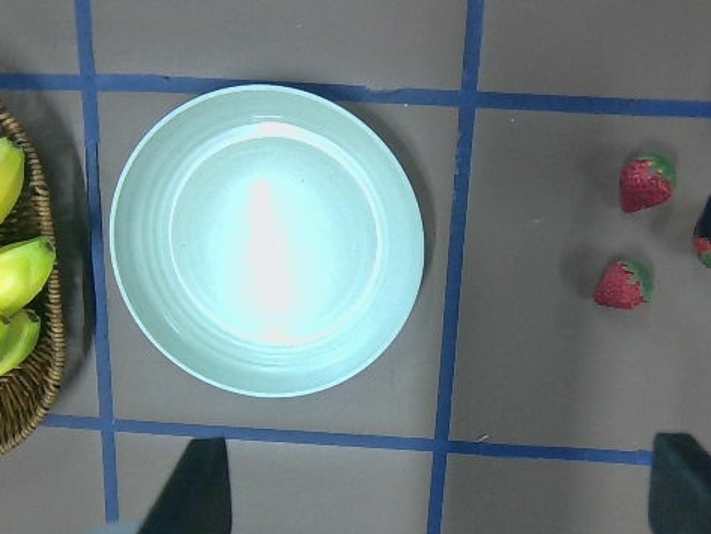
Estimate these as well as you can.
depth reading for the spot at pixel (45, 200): 43.3 centimetres.
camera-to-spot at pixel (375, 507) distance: 50.6 centimetres.
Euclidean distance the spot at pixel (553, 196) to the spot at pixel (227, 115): 20.8 centimetres.
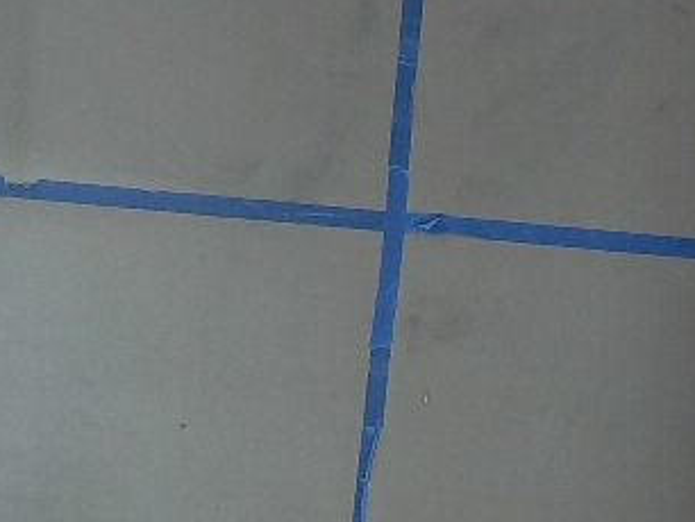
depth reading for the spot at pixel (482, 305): 51.6 centimetres.
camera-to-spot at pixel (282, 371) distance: 51.3 centimetres.
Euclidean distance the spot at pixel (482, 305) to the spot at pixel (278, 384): 10.7 centimetres.
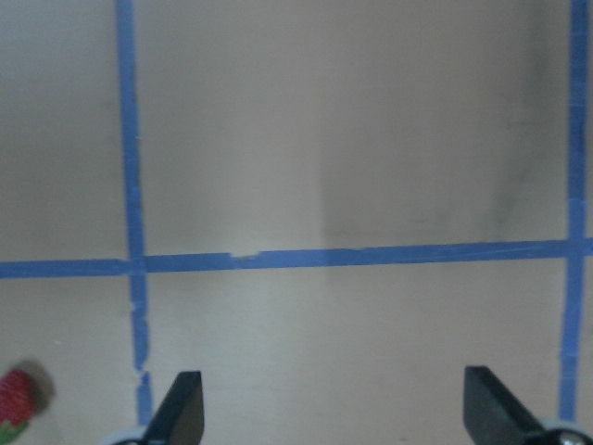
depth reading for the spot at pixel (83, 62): 23.6 centimetres.
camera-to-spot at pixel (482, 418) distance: 13.1 centimetres.
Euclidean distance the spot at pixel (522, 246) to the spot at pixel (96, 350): 24.9 centimetres.
